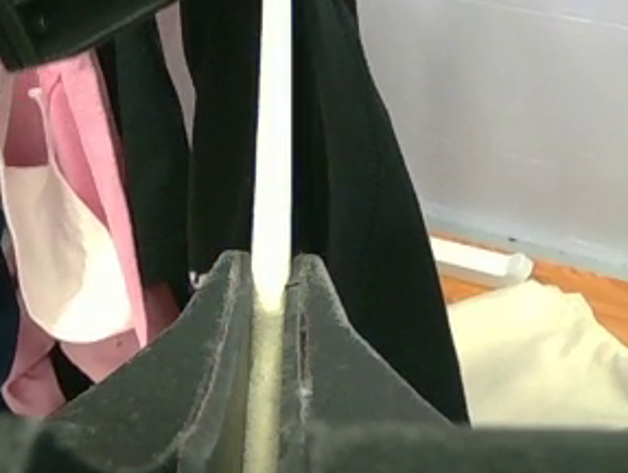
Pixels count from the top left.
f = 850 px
**Question:** For my depth test, please say which of point x=60, y=99 and point x=484, y=209 is the farther object.
**Answer:** point x=484, y=209

**Question:** What's the depth to point x=136, y=189? Measure in millimetres. Number only.
**Answer:** 427

**Question:** camera to point x=14, y=169 distance pls
Measure in millimetres. Number only.
**Answer:** 468

**Question:** Which is the more distant of point x=184, y=224 and point x=394, y=228?
**Answer:** point x=184, y=224

**Question:** Give the depth of point x=524, y=290 relative to the camera. Measure in millimetres. Number only.
**Answer:** 770

